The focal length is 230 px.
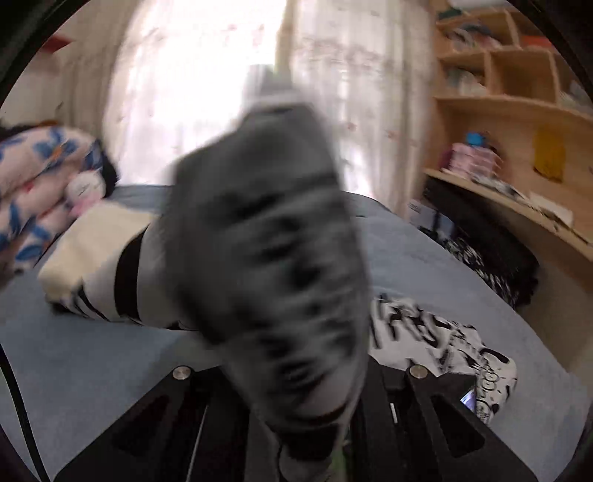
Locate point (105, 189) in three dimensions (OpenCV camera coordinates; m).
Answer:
(-0.854, -0.278, 0.730)

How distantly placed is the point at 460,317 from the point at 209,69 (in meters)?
1.321

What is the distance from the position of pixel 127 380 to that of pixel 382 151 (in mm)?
1352

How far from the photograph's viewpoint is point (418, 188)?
1.202m

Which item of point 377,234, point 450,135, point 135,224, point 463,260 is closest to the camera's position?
point 135,224

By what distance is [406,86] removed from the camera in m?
0.947

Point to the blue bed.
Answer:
(93, 356)

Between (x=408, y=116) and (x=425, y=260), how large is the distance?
97.7cm

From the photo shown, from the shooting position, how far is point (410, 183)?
1.220 metres

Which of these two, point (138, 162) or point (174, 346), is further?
point (138, 162)

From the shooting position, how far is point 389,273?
0.481 meters

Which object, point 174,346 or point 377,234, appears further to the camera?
point 377,234

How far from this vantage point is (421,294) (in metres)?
0.412

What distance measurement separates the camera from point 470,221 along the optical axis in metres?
0.811

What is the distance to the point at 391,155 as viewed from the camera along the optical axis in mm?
1112

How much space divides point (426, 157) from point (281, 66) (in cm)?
93.0

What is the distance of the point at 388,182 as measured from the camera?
3.854ft

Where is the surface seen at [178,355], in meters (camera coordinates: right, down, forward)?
(-0.138, 0.122, 0.224)
